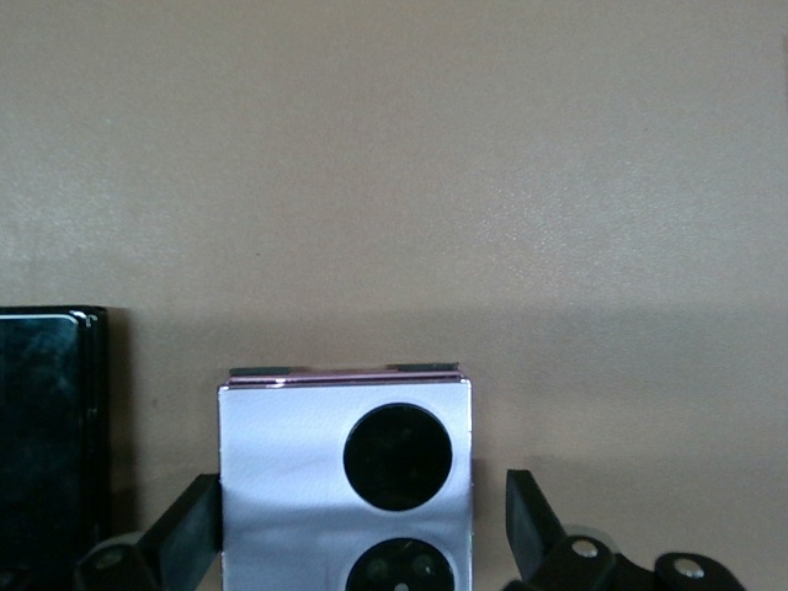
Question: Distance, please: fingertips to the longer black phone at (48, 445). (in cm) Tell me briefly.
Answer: Around 9.6 centimetres, I'd say.

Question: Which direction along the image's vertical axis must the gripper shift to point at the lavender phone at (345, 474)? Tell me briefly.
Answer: Move the hand up.

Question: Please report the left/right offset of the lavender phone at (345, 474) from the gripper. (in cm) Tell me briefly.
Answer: Just about 0.5 centimetres to the left.

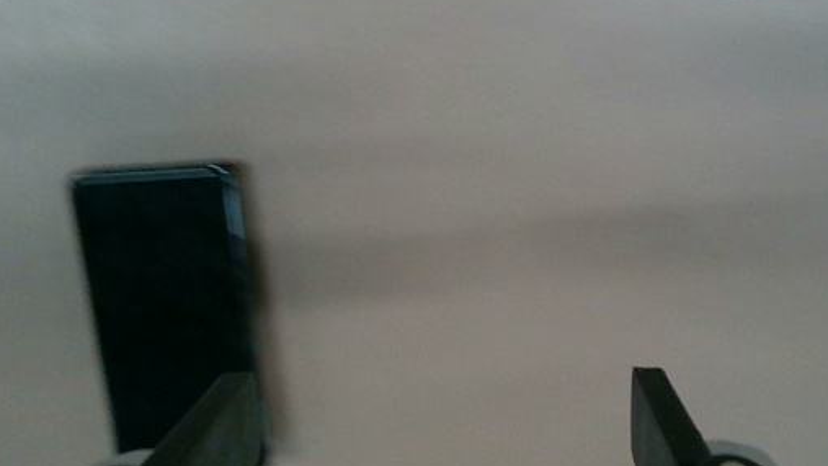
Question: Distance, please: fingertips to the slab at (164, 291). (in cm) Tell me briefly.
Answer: Around 18.7 centimetres, I'd say.

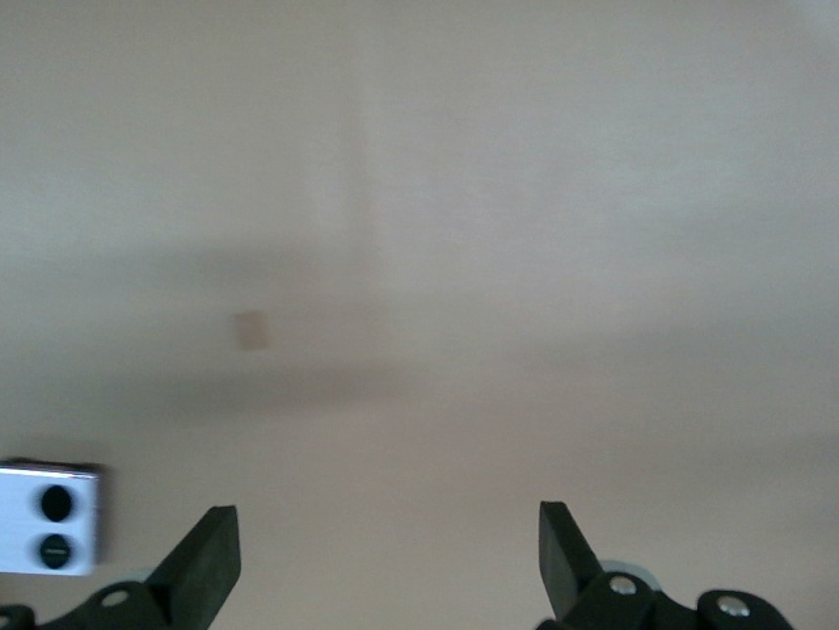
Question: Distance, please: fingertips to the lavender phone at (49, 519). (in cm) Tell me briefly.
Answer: Around 36.8 centimetres, I'd say.

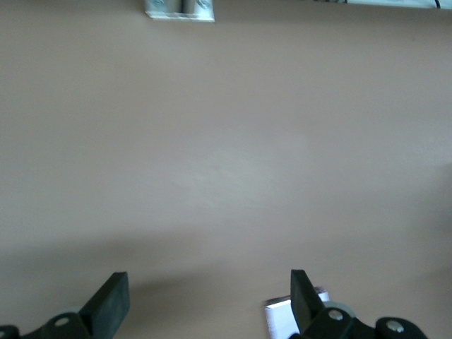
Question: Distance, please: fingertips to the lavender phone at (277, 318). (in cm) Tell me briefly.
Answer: Around 21.1 centimetres, I'd say.

